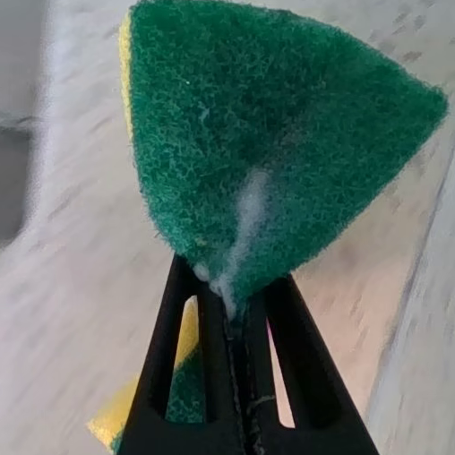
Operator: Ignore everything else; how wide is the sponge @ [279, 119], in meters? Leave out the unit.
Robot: 0.053
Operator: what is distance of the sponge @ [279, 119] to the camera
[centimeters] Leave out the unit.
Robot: 10.2
